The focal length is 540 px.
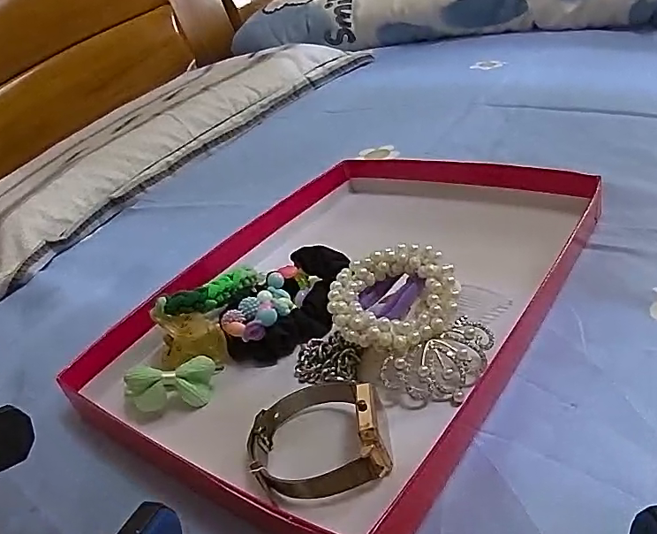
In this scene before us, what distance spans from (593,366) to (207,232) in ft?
1.129

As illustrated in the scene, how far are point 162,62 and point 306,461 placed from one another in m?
1.058

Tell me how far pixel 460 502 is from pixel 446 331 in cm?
8.0

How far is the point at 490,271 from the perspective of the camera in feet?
0.989

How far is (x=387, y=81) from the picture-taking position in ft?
2.453

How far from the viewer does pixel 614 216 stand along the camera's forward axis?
320mm

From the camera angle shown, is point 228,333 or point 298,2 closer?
point 228,333

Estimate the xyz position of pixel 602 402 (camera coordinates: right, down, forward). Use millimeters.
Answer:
(111, 53, 196)

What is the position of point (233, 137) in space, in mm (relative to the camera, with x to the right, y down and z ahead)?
(-130, -176, 719)

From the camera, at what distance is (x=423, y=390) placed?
0.225 m

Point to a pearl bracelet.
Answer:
(395, 297)

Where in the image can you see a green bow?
[174, 385]

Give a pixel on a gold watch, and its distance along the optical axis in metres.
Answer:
[328,452], 0.214 metres

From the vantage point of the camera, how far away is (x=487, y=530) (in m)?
0.162

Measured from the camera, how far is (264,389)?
0.262 meters

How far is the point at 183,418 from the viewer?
0.258 meters

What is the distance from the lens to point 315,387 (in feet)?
0.779

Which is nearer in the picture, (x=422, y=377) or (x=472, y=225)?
(x=422, y=377)

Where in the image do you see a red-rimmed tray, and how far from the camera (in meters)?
[443, 461], 0.178 meters

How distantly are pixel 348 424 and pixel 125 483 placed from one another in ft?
0.357

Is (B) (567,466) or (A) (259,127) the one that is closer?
(B) (567,466)
